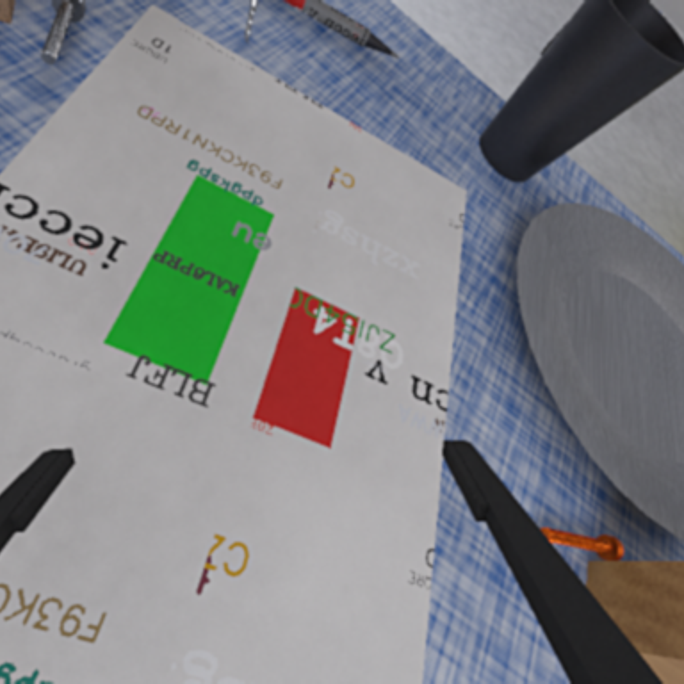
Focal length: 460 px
1. Does aligning the hand with the drill bit involve moving right? Write 1 for yes and 0 for no.
0
2. Tell the distance of the fingers tips to the block located at (683, 617). (Unit: centimetres) Answer in a sentence.
The straight-line distance between the gripper tips and the block located at (683, 617) is 17.9 centimeters.
3. I need to center on the bolt located at (599, 545). Shift left or right? Answer in a sentence.
From the hand's current position, the bolt located at (599, 545) is to the right.
4. What move do the gripper fingers need, in their own frame, to reach the spot at pixel (93, 282), in centimetres? Answer in a sentence.
The end effector reaches the spot at pixel (93, 282) with its fingertips after moving 6.7 centimeters to the left, 2.3 centimeters up and 7.6 centimeters forward.
5. How far is the drill bit displaced vertically from the end effector's aim, in the end effector frame, in centimetres? Answer in a sentence.
The end-effector-frame vertical offset from the gripper line to the drill bit comes out to 14.4 centimeters up.
6. If the gripper moves 9.1 centimeters in the direction it points, is it still short of the bolt located at (599, 545), or not? Write 1 for yes and 0 for no.
0
